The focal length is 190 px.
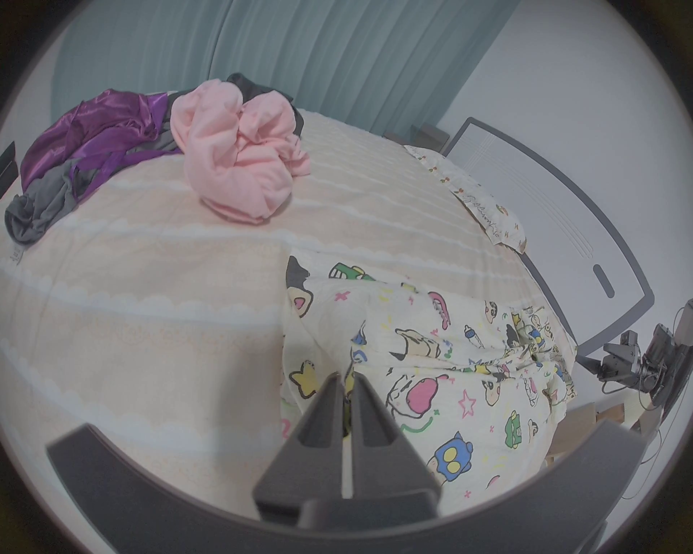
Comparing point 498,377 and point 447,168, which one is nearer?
point 498,377

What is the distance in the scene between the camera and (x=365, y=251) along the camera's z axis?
0.678 feet

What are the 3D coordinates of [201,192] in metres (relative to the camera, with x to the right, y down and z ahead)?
(-0.127, -0.075, 0.131)

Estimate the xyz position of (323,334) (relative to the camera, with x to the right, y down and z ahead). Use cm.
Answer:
(-1.3, 3.5, 10.9)

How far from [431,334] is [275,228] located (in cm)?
17.4

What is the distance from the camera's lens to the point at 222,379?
0.286 feet

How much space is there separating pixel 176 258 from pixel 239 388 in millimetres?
110

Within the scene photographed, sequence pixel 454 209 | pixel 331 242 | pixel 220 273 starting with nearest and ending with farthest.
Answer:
pixel 220 273, pixel 331 242, pixel 454 209

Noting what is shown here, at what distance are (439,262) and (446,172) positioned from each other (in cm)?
71.0

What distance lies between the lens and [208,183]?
0.395 ft

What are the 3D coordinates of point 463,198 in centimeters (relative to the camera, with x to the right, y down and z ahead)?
(46.2, -30.5, 62.1)

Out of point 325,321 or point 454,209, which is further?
point 454,209

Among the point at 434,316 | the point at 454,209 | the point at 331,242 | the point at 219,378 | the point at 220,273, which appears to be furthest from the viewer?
the point at 454,209

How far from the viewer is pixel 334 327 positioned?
0.357 ft

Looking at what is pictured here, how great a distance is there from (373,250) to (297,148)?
0.583ft

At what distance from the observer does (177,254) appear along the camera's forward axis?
0.117m

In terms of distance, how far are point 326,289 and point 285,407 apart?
0.079 meters

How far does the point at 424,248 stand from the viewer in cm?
27.1

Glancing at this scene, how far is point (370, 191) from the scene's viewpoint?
319 mm

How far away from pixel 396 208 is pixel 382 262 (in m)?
0.164

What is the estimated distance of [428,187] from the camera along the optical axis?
1.831 ft

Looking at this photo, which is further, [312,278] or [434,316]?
[434,316]

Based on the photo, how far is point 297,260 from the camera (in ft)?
0.484
